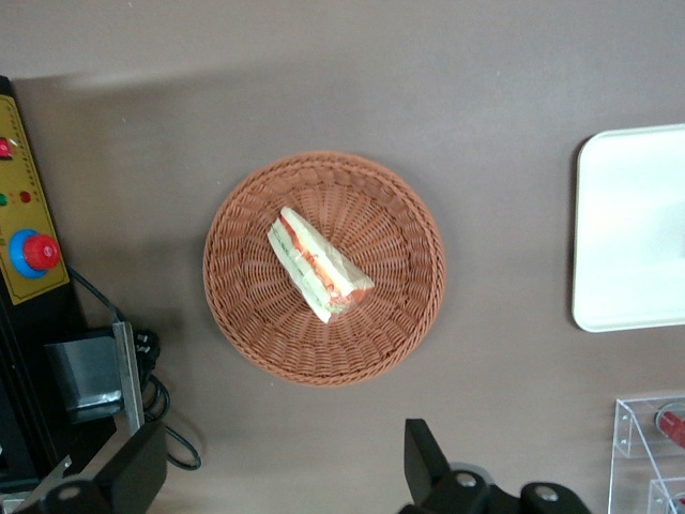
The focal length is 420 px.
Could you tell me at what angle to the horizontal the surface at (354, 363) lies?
54 deg

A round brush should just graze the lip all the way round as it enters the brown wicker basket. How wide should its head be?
0.27 metres

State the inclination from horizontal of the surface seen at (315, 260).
37 deg

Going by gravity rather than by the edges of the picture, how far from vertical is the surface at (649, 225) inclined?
89 deg

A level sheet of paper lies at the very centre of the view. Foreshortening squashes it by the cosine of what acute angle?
13 deg

